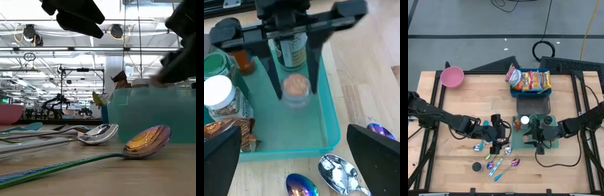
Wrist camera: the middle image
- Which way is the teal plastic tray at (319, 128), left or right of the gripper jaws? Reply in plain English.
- To line up with the teal plastic tray at (319, 128), the gripper must shift right.
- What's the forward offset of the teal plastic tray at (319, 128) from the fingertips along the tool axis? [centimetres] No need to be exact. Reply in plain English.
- In the gripper's forward direction, the gap from the tips to the teal plastic tray at (319, 128) measures 15 centimetres.
